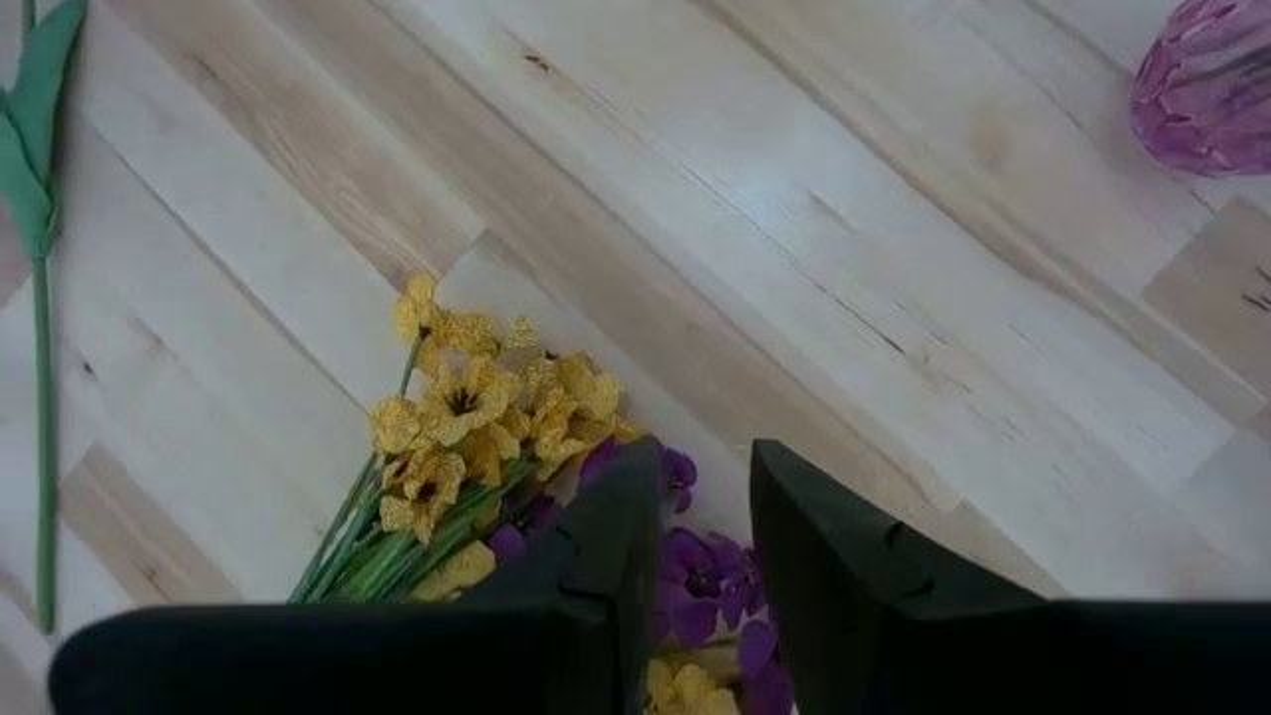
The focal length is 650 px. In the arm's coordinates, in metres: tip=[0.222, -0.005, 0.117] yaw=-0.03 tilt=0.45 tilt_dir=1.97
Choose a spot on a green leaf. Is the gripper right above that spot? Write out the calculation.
Green leaf: at (50, 40)
Spot straight below the gripper: (744, 429)
Offset right in the image ~ -0.294 m
Offset up in the image ~ 0.163 m
Image right, in the arm's axes = (cos(yaw), sin(yaw)) = (cos(-0.03), sin(-0.03)) = (1.000, -0.030)
Image up, in the arm's axes = (-sin(yaw), cos(yaw)) = (0.030, 1.000)
Move = offset right * image right + offset up * image up = -0.294 * (1.000, -0.030) + 0.163 * (0.030, 1.000) = (-0.289, 0.172) m
Goal = tip + move = (0.222, -0.005) + (-0.289, 0.172) = (-0.067, 0.167) m
Distance to move = sqrt((-0.289)**2 + 0.172**2) = 0.336 m
Lined up (within 0.02 m)? 0.336 >= 0.02, so no
